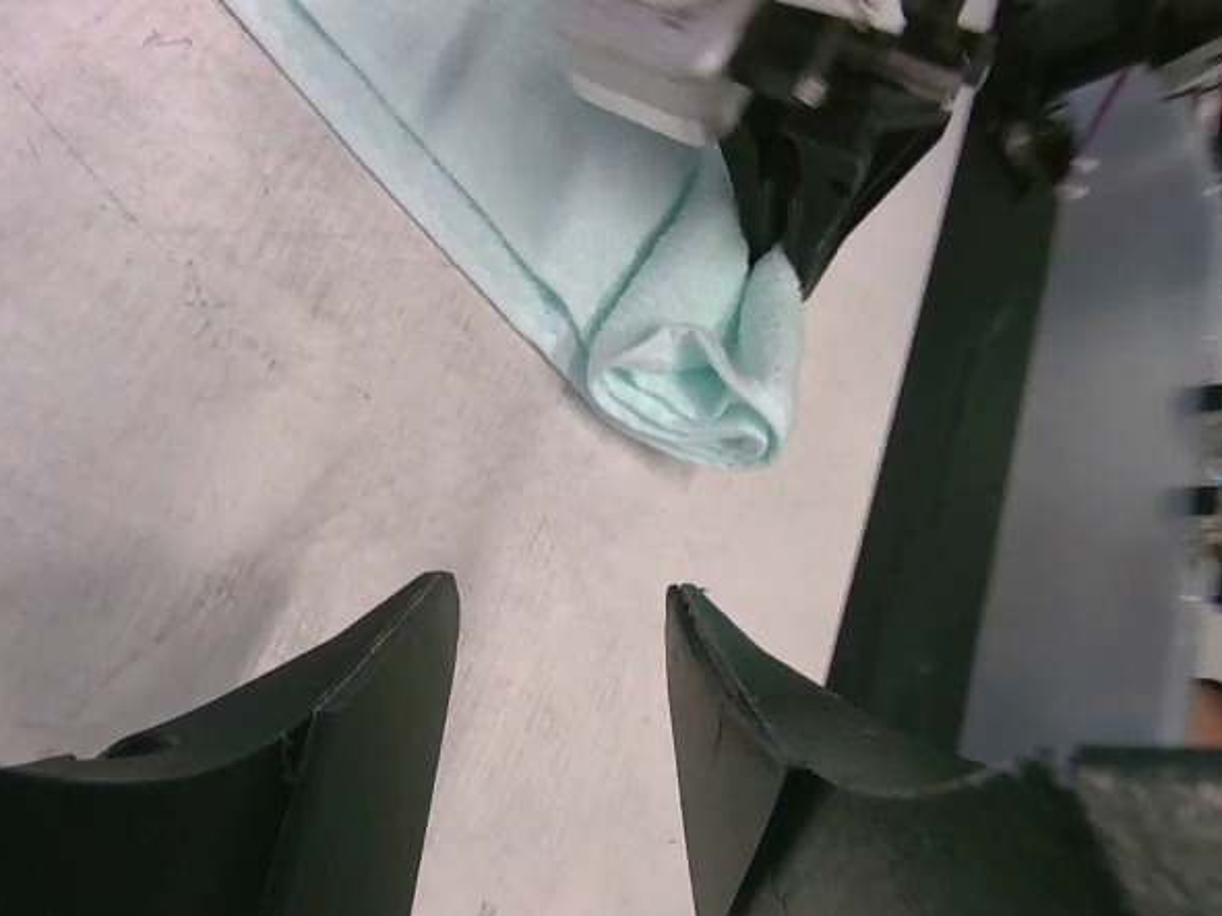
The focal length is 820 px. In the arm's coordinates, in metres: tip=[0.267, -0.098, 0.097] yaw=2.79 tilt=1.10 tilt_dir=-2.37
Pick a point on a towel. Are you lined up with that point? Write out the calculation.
Towel: at (596, 228)
Spot straight below the gripper: (358, 579)
Error right in the picture ≈ 0.085 m
Error up in the picture ≈ 0.119 m
Picture right, in the arm's axes = (cos(yaw), sin(yaw)) = (cos(2.79), sin(2.79)) = (-0.939, 0.344)
Picture up, in the arm's axes = (-sin(yaw), cos(yaw)) = (-0.344, -0.939)
Move = error right × picture right + error up × picture up = 0.085 × (-0.939, 0.344) + 0.119 × (-0.344, -0.939) = (-0.121, -0.083) m
New position = tip + move = (0.267, -0.098) + (-0.121, -0.083) = (0.146, -0.181) m
Distance to move = √((-0.121)² + (-0.083)²) = 0.147 m
Lined up (within 0.02 m)? 0.147 ≥ 0.02, so no
